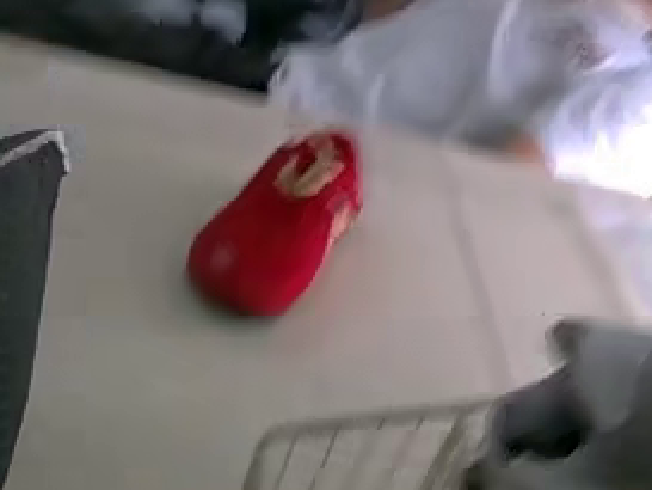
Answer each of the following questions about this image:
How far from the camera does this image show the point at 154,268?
0.559 metres

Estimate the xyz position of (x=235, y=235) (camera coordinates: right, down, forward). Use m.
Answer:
(-0.053, -0.007, 0.549)

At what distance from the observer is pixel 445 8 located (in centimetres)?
111.0

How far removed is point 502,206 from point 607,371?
48.7 centimetres

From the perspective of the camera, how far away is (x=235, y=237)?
21.56 inches

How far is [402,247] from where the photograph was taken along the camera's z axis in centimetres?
66.0

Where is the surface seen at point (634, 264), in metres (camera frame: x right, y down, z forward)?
(0.240, 0.014, 0.739)

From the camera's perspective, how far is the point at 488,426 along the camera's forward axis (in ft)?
1.029

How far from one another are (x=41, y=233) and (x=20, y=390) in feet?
0.053

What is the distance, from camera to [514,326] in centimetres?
62.9

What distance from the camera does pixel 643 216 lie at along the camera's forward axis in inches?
31.71

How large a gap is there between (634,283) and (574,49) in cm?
41.3

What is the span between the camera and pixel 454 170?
0.768 metres

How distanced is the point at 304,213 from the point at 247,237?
4.2 centimetres

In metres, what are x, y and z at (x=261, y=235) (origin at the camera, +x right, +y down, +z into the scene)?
(-0.038, -0.007, 0.553)

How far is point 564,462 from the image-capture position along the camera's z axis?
0.892 ft
